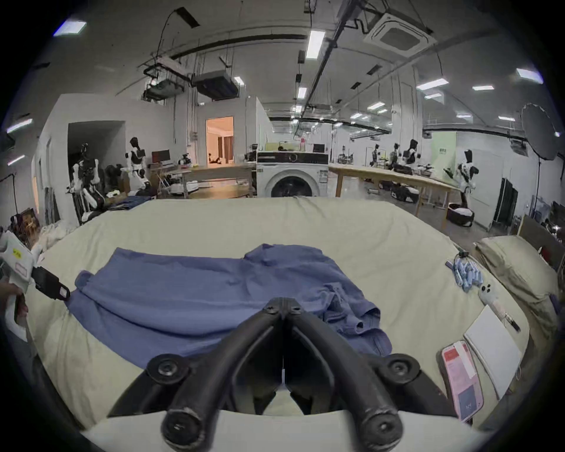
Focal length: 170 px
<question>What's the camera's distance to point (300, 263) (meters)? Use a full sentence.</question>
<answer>The depth of point (300, 263) is 0.33 meters.</answer>
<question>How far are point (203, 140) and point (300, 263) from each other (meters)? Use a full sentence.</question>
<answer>The 3D distance between point (203, 140) and point (300, 263) comes to 6.83 meters.</answer>
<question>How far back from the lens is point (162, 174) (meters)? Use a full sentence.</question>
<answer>The depth at point (162, 174) is 3.65 meters.</answer>
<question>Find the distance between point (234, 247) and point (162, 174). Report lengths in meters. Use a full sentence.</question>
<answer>distance from point (234, 247) to point (162, 174) is roughly 4.71 meters</answer>
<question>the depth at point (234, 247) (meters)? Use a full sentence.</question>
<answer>Point (234, 247) is at a depth of 0.45 meters.</answer>
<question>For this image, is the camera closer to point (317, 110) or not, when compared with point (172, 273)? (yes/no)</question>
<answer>no</answer>
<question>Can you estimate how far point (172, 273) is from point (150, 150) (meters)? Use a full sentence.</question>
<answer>A straight line from point (150, 150) to point (172, 273) would be 5.83 meters long.</answer>
